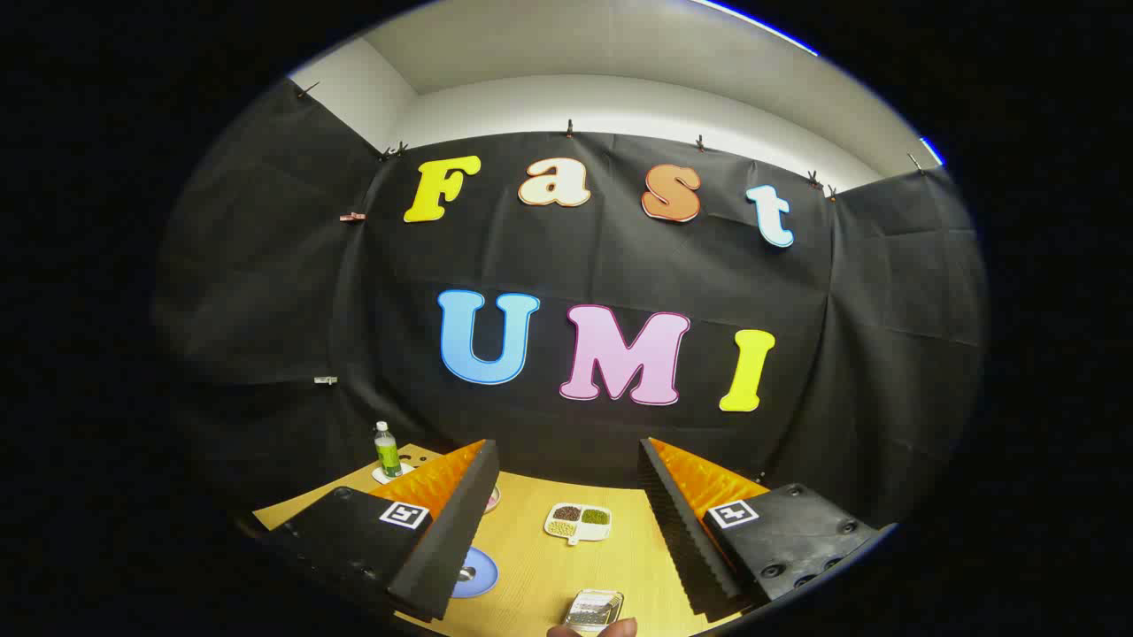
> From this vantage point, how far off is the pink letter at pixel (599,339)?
About 86 centimetres.
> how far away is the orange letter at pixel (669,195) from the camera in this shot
About 82 centimetres.
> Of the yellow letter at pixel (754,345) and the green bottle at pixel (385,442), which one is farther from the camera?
The yellow letter.
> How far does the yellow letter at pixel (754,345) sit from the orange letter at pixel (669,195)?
About 63 centimetres.
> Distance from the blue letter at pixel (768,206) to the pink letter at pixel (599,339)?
About 82 centimetres.
